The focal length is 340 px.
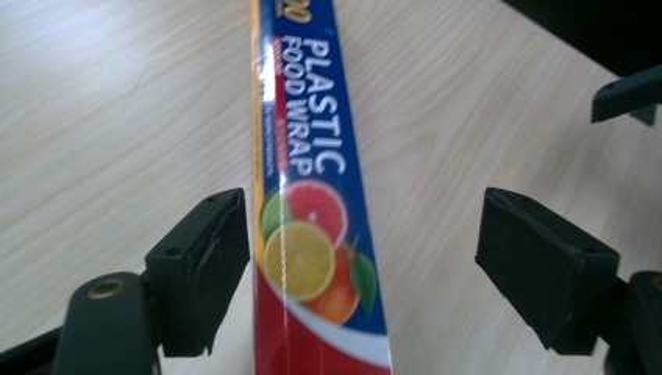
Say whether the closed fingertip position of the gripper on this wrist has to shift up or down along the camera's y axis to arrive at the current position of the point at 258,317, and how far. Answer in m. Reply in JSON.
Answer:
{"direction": "down", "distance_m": 0.043}

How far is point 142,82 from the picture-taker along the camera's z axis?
22.0cm

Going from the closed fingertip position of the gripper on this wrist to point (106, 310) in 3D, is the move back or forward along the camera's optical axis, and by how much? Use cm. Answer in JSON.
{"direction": "back", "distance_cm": 5.6}

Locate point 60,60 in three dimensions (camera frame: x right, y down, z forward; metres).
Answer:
(-0.174, -0.082, 0.216)

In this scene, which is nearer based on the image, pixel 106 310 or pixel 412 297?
pixel 106 310

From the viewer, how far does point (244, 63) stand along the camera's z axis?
24.1 centimetres

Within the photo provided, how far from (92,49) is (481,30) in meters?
0.309

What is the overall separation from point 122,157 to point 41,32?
112mm

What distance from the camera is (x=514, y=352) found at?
18.9cm

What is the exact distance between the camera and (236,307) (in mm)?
174

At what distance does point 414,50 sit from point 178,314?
10.60 inches

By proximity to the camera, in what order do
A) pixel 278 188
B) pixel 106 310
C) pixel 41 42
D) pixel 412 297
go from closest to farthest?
pixel 106 310 → pixel 278 188 → pixel 412 297 → pixel 41 42

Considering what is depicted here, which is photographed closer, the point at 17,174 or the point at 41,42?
the point at 17,174

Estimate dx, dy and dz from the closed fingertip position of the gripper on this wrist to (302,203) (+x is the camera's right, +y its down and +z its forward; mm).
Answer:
(-22, -1, 33)

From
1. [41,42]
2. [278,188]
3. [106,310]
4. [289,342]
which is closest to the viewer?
[106,310]

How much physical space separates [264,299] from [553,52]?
1.098 ft

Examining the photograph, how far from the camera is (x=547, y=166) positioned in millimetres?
250

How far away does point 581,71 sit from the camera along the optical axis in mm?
304

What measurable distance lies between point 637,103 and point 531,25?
6.43 inches

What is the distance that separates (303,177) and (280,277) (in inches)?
1.76

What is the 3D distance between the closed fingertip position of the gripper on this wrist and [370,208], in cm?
9.9

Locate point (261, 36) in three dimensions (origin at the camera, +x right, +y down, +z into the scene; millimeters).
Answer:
(-39, -84, 187)

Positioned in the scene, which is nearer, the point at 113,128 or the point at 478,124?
the point at 113,128

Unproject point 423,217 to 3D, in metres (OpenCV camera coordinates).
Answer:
(0.059, 0.019, 0.214)

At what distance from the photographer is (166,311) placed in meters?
0.067

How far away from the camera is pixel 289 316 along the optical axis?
12.7cm

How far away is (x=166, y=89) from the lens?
22.1 cm
